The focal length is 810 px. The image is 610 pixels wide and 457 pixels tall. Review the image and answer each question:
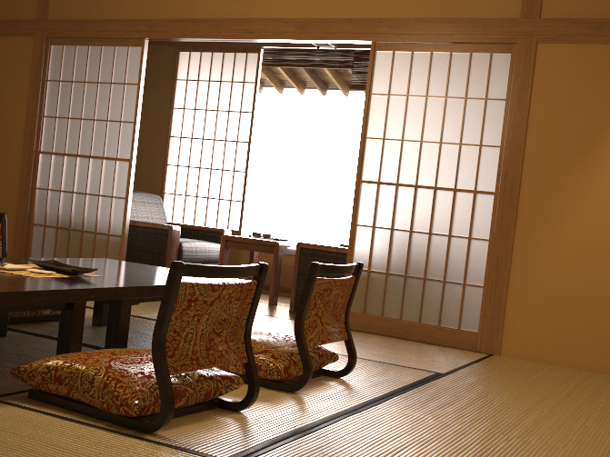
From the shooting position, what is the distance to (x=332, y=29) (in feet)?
18.1

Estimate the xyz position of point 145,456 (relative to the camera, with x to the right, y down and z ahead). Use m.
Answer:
(-0.45, 0.65, 2.31)

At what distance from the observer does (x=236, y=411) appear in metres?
2.89

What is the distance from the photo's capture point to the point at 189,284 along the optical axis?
256cm

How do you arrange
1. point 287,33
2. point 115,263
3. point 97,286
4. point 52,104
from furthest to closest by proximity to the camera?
point 52,104 > point 287,33 > point 115,263 > point 97,286

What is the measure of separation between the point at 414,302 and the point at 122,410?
5.33 m

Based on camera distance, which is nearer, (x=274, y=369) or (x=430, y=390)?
(x=274, y=369)

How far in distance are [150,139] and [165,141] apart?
185 millimetres

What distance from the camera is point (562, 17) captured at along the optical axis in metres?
4.82

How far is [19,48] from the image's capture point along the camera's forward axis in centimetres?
688

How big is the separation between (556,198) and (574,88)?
2.19ft

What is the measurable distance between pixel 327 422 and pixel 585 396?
5.38 feet

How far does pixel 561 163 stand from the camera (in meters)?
4.79

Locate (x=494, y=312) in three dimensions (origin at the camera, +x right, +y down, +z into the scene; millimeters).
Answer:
(1174, 519, 4934)

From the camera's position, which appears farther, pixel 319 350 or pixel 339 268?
pixel 319 350

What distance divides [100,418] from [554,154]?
3.25 meters

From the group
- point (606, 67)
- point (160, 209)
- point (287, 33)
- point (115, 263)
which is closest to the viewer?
point (115, 263)

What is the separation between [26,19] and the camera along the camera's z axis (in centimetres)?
685

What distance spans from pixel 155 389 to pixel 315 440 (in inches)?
21.4

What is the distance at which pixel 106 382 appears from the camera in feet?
8.61

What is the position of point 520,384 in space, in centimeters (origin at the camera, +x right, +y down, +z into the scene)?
(109, 79, 401)

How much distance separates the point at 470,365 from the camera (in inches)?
174

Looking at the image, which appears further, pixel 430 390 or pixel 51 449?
pixel 430 390
